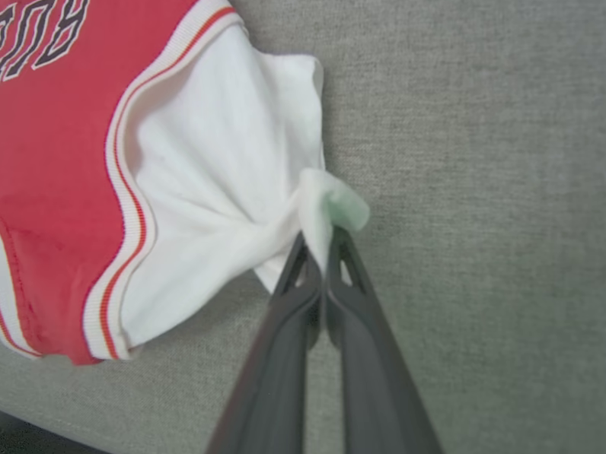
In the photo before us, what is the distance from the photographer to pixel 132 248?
5.90 inches

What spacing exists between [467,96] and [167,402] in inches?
6.41

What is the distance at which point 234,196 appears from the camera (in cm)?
13.5

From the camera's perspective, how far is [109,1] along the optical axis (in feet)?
0.59

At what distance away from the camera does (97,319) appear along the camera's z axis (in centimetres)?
14.5

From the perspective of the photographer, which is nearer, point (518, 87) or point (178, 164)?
point (518, 87)

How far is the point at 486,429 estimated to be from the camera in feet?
0.38

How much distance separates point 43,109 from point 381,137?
0.16m

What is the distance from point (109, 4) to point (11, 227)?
0.12 m

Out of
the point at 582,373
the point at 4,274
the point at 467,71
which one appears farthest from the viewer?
the point at 4,274

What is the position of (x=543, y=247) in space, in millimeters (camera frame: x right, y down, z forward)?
(77, 7, 114)

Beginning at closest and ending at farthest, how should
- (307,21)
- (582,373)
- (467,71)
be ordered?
(582,373), (467,71), (307,21)

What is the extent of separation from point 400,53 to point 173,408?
0.534 feet

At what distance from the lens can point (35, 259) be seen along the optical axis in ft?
0.55

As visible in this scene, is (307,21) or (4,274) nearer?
(307,21)

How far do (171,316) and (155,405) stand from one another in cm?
4.2

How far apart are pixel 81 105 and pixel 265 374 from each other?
0.545 ft

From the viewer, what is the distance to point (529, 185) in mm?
118

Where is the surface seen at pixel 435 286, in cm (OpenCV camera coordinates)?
(4.4, 2.0, 12.3)

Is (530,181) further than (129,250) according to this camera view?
No

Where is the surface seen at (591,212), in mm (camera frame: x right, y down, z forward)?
(91, -5, 111)

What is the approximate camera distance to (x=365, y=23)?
142mm

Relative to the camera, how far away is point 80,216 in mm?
166
